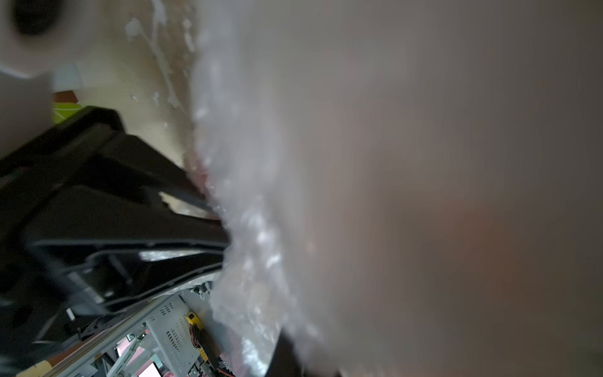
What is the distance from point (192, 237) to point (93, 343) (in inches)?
28.25

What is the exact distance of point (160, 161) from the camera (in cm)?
11.4

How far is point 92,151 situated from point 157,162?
0.082 ft

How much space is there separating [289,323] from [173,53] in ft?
0.469

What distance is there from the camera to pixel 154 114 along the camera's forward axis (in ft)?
0.582

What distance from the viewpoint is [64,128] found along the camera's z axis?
3.85 inches

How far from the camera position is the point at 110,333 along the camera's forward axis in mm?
553

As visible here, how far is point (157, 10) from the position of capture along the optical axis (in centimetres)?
11.0

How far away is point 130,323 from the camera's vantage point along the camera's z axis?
22.80 inches

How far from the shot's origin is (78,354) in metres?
0.515

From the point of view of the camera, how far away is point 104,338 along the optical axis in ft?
1.788

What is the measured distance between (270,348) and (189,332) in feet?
2.550

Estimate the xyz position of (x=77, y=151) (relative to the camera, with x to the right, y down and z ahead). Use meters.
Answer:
(-0.099, -0.015, 0.093)

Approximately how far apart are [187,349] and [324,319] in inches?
32.99

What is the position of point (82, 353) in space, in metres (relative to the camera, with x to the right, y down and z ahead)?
(-0.535, 0.375, 0.517)

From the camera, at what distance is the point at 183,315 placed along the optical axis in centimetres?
68.9

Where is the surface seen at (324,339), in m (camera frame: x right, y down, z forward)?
(0.009, 0.054, 0.083)

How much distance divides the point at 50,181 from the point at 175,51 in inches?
3.26
